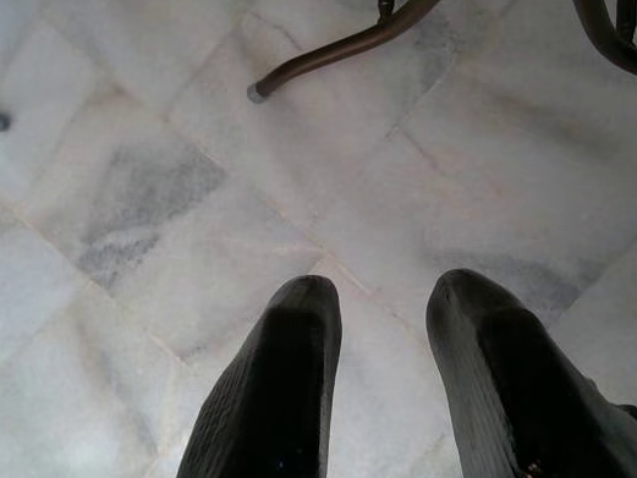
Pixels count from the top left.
Q1. By what amount is the point at (44, 402) deeper than the point at (263, 322)?
[1] 45.7cm [2] 68.1cm [3] 101.5cm [4] 30.6cm
A1. [2] 68.1cm

Q2. Report the depth value at the point at (146, 245).
[1] 40.0cm [2] 267.6cm [3] 75.3cm [4] 142.0cm
A2. [3] 75.3cm

Q3. Guess how far the point at (95, 294) is from the lens.
[1] 145.2cm [2] 76.5cm
A3. [2] 76.5cm

Q4. What's the length of the vector from the point at (318, 29) to the point at (263, 322)?
[1] 71.2cm [2] 153.8cm
A4. [1] 71.2cm

Q5. Estimate the distance from the camera to the point at (294, 202).
[1] 147.6cm [2] 70.7cm
A5. [2] 70.7cm

